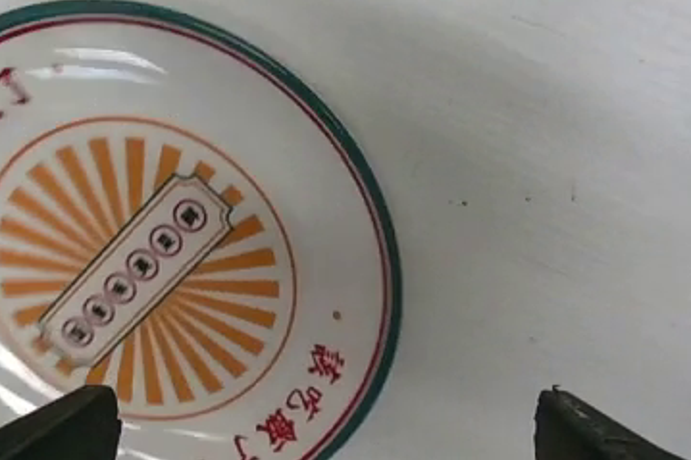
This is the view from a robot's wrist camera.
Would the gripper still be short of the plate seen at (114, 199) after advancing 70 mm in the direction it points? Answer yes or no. Yes.
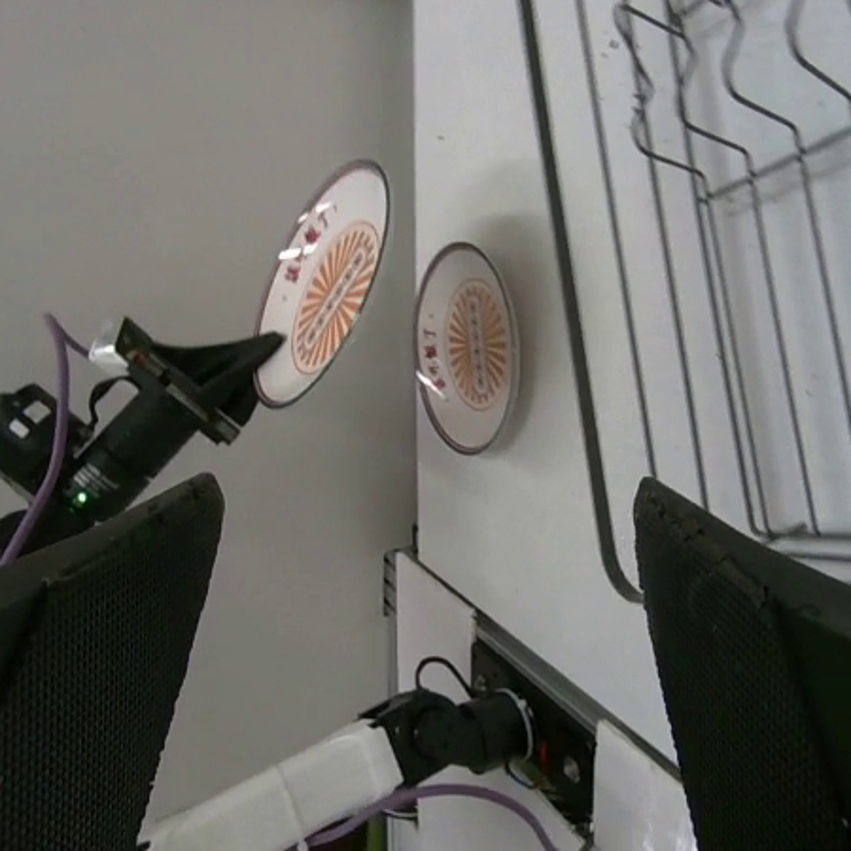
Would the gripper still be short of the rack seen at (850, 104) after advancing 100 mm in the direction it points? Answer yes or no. Yes.
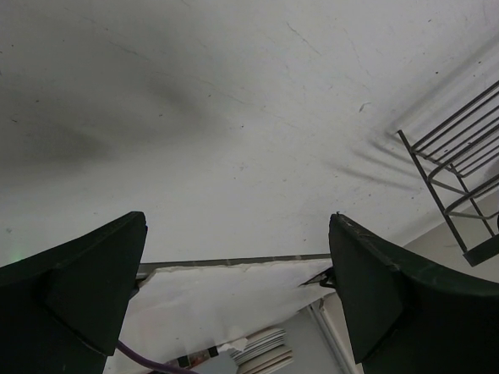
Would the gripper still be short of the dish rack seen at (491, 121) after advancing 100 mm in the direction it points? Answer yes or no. Yes.
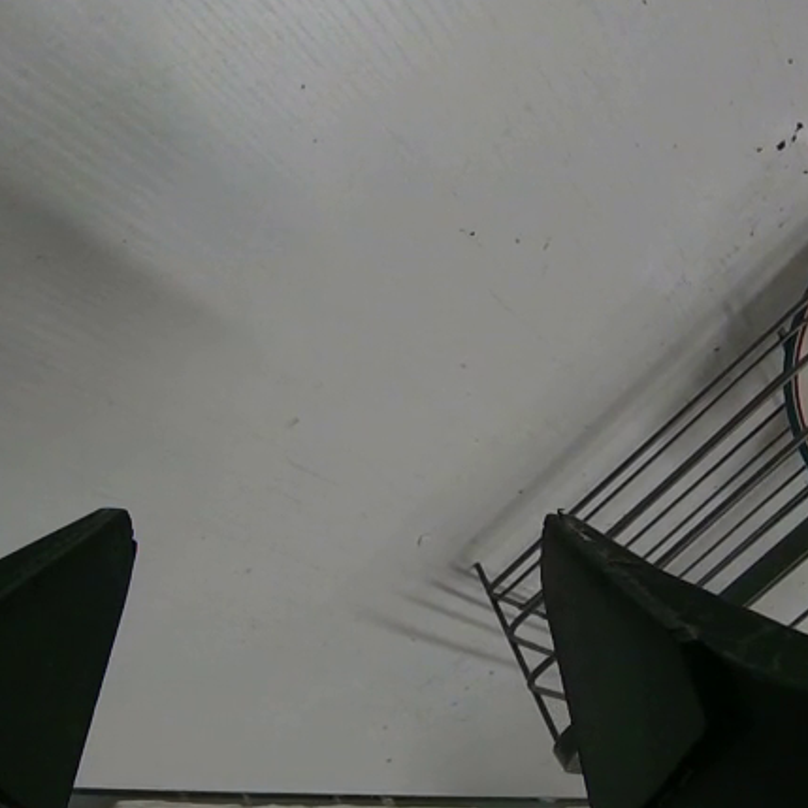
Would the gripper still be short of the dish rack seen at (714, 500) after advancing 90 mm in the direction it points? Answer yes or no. Yes.
